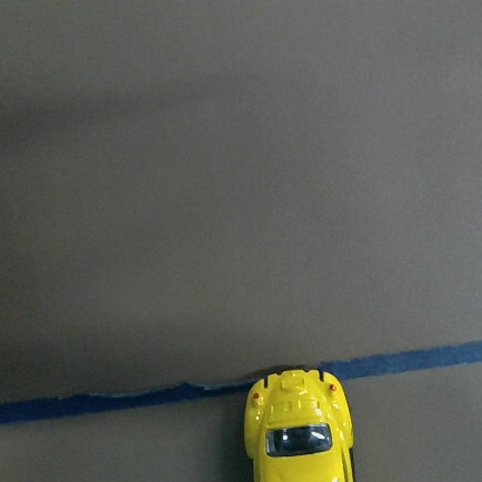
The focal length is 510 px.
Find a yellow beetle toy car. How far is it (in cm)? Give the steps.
Pixel: (299, 439)
Edge pixels: (251, 458), (351, 448)
Size in the image = sqrt((351 - 251)^2 + (458 - 448)^2) = 100 px
Physical size ≈ 4.2 cm
Distance from the camera = focal length * physical size / size in the image = 510 * 4.2 / 100 = 21.4 cm
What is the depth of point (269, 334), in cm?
23.4
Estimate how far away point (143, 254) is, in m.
0.23
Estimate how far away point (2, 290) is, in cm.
22.9
